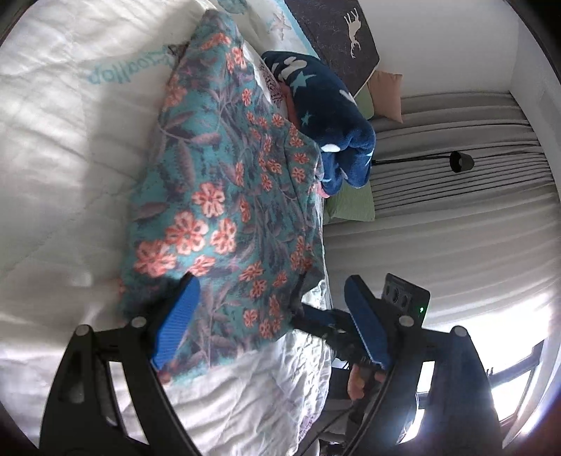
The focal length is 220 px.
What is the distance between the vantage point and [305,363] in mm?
239

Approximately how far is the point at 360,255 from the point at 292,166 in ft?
3.833

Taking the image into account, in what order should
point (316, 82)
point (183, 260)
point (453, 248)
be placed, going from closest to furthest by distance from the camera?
point (183, 260) < point (316, 82) < point (453, 248)

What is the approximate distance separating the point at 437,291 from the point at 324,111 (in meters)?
1.251

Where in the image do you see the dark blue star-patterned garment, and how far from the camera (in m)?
[326, 116], 0.298 m

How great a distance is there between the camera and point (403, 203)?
113.9 cm

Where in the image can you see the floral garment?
(224,196)

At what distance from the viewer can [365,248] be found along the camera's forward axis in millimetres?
1226

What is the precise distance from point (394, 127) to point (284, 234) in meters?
1.494

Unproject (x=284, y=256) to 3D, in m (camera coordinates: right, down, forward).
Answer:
(0.012, 0.031, 0.192)

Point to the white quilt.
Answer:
(70, 147)

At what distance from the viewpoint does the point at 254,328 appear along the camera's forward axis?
5.83 inches

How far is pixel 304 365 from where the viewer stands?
23.3 centimetres

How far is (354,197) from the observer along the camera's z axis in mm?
1065

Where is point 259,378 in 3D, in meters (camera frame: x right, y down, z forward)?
(-0.010, 0.132, 0.147)

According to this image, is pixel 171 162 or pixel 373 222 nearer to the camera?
pixel 171 162

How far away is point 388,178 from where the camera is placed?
1.207 meters

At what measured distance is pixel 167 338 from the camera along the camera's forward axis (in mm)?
66

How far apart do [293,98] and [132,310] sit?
1.225ft

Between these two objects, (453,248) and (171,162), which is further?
(453,248)
